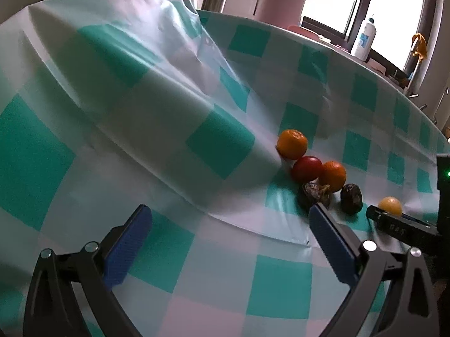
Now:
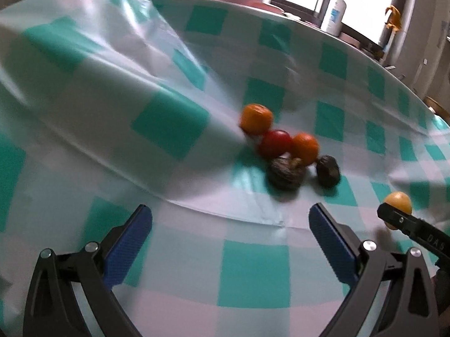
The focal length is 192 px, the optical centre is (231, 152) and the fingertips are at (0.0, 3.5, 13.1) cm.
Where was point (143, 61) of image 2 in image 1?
[196, 78]
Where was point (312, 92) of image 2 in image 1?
[343, 121]
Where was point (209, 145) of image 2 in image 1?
[249, 165]
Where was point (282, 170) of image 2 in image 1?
[313, 195]
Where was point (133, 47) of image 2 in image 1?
[186, 63]
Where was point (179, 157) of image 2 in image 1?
[223, 175]
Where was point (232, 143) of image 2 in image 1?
[268, 165]
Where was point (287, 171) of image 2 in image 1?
[316, 196]
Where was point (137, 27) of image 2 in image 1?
[189, 42]
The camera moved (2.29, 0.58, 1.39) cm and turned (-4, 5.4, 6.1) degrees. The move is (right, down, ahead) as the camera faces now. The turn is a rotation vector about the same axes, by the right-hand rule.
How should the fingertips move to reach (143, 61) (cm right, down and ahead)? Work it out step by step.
Match in image 1: (196, 78)
Lens distortion: too large to triangulate
Estimated depth ≈ 14.7 cm
Right of the camera ≈ -7.9 cm
Down from the camera ≈ -8.3 cm
From the fingertips = (right, down, depth) - fingertips = (-7.9, -8.3, 14.7) - (0.0, 3.5, 13.1) = (-7.9, -11.8, 1.6) cm
Between the fingers? no
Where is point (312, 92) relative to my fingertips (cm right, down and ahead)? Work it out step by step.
Match in image 1: (343, 121)
Lens distortion: too large to triangulate
Estimated depth ≈ 26.9 cm
Right of the camera ≈ 12.6 cm
Down from the camera ≈ -9.4 cm
From the fingertips = (right, down, depth) - fingertips = (12.6, -9.4, 26.9) - (0.0, 3.5, 13.1) = (12.6, -12.9, 13.8) cm
Between the fingers? no
